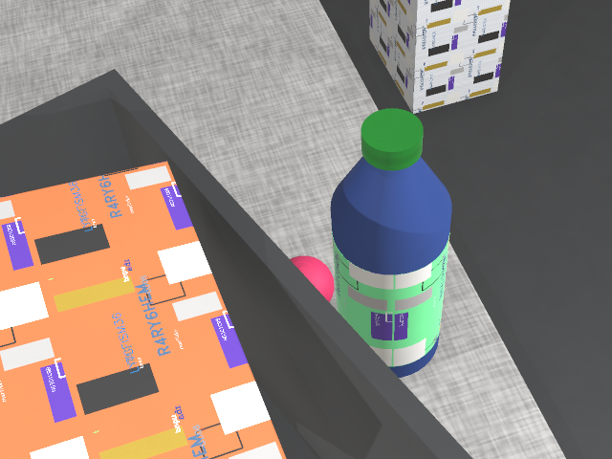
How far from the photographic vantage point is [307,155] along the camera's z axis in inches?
26.29

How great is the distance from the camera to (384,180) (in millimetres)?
425

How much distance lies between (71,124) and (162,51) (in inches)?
11.73

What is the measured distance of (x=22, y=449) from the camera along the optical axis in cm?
31.7

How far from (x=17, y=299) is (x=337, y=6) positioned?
6.104ft

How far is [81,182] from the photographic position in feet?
1.268

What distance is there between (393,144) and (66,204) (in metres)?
0.153

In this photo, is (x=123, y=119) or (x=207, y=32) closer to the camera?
(x=123, y=119)

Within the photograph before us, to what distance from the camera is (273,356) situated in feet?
1.545

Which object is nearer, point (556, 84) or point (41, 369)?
point (41, 369)

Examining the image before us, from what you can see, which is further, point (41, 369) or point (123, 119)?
point (123, 119)

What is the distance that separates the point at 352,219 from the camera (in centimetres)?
44.3

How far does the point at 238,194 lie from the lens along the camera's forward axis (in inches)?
25.48

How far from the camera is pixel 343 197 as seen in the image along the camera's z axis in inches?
17.67

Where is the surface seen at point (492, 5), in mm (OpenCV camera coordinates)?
(366, -439, 1689)

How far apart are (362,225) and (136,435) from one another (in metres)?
0.167

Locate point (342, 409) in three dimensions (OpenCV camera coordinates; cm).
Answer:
(1.7, 8.5, 40.7)
